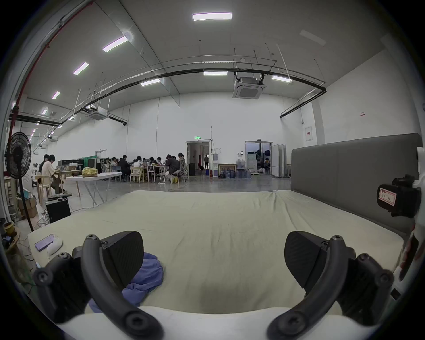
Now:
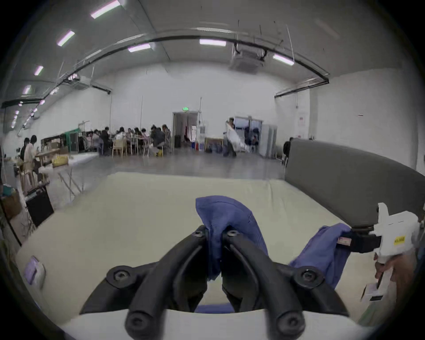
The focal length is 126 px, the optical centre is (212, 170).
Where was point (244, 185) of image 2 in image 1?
[250, 195]
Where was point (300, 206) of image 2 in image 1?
[302, 205]
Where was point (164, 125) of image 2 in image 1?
[179, 153]
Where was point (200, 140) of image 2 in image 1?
[214, 166]
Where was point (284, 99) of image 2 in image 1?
[290, 117]
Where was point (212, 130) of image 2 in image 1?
[224, 156]
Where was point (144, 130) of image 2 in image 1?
[160, 159]
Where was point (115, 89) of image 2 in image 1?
[130, 121]
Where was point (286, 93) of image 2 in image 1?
[290, 111]
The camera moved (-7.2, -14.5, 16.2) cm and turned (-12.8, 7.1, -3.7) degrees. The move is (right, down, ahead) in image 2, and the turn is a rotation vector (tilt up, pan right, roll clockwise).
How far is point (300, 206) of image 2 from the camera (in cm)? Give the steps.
In image 1: (302, 205)
Lens distortion: too large to triangulate
Estimated depth ≈ 78.3 cm
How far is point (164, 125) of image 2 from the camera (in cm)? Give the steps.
In image 1: (179, 153)
Lens distortion: too large to triangulate
Estimated depth ≈ 497.2 cm
